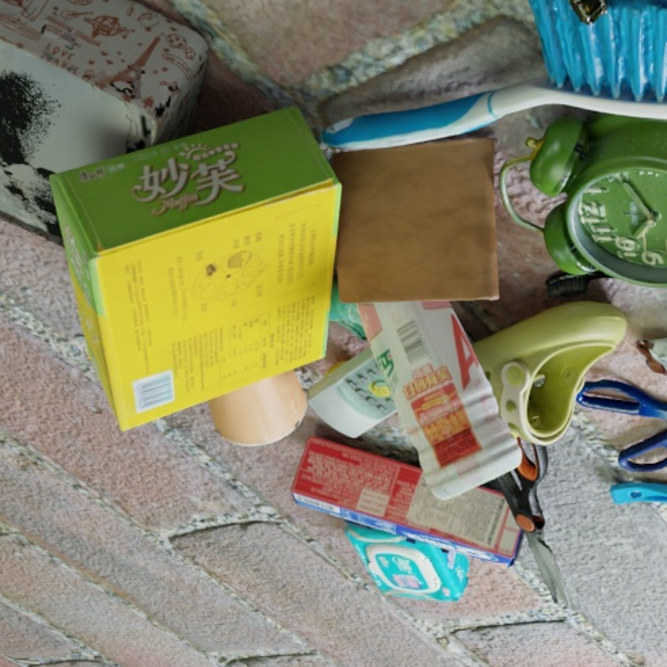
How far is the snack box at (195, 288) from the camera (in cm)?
81.1
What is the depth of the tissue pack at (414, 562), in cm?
119.5
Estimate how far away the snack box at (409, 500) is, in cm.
110.5
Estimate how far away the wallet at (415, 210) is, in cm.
79.4
